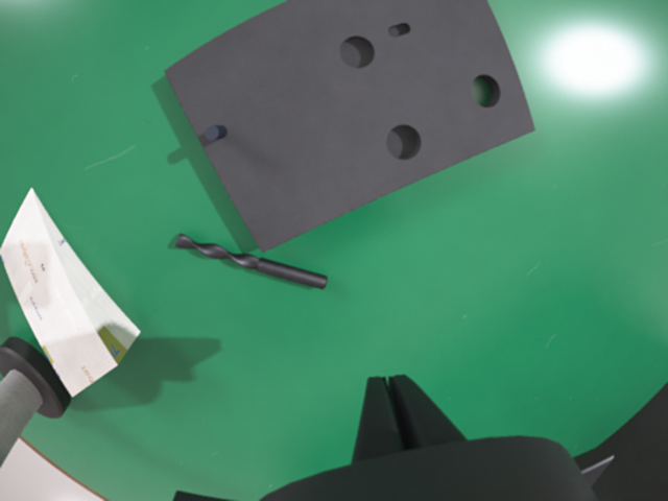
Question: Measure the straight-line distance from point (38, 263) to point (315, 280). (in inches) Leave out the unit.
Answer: 7.1

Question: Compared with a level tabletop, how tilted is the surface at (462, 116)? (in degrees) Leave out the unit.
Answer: 0

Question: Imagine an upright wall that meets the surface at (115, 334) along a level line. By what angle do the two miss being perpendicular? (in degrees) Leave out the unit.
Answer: 90

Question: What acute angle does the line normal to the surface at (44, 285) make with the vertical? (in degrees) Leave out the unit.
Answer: 16

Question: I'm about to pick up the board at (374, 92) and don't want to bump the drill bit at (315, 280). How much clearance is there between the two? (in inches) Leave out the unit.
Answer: 0.2

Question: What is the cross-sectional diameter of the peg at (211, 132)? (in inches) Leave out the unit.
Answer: 0.2

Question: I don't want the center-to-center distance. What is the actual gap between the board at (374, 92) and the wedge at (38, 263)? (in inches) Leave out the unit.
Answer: 4.2

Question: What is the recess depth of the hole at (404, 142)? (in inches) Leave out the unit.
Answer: 0.2

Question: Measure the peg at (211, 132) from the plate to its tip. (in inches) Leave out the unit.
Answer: 0.5

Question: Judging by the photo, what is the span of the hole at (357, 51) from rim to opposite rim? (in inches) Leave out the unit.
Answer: 0.6

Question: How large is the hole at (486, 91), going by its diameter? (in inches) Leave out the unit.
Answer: 0.6

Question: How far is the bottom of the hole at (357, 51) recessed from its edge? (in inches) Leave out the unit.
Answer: 0.2

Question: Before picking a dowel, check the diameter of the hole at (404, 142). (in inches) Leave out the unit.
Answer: 0.6

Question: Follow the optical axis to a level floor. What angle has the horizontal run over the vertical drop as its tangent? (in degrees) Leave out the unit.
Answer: 23

